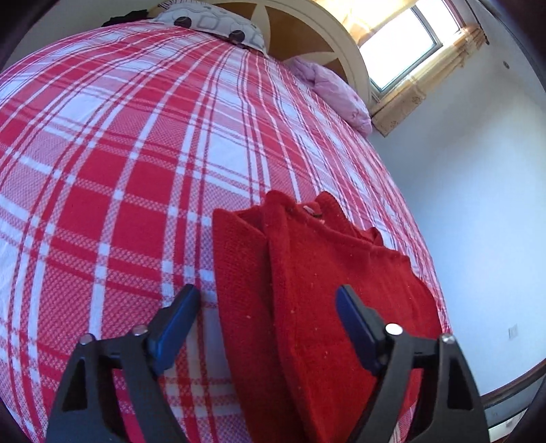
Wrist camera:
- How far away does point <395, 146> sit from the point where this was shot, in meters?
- Point <395, 146> sits about 1.638 meters away.
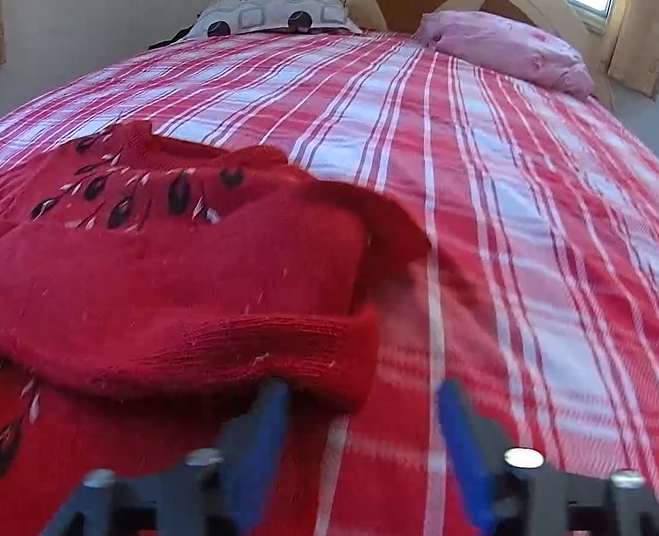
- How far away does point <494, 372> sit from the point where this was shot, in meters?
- Point <494, 372> sits about 0.169 meters away.
